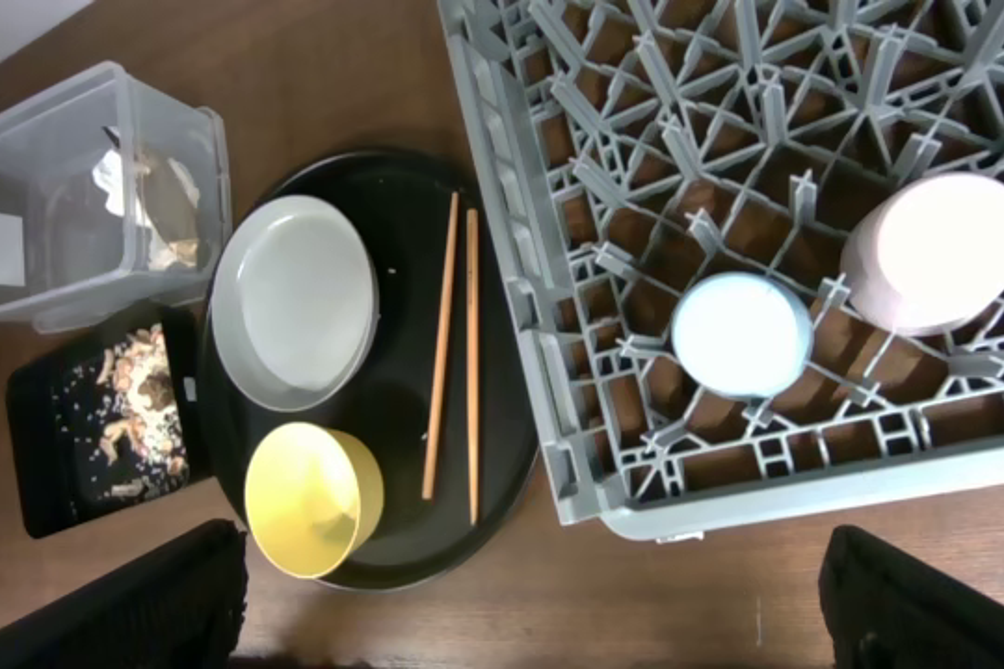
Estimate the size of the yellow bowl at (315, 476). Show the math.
True span: about 12.0 cm
Edges: (258, 545), (361, 443)
Span in pixels = sqrt((361 - 258)^2 + (545 - 443)^2) = 145 px
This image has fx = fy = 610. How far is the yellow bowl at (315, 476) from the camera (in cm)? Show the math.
Distance from the camera = focal length * true span / span in pixels = 610 * 12.0 / 145 = 50.5 cm
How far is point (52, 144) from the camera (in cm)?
63.2
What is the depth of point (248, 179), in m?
0.58
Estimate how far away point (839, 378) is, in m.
0.35
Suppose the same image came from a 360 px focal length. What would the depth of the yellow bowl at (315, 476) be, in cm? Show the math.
Distance from the camera = focal length * true span / span in pixels = 360 * 12.0 / 145 = 29.8 cm
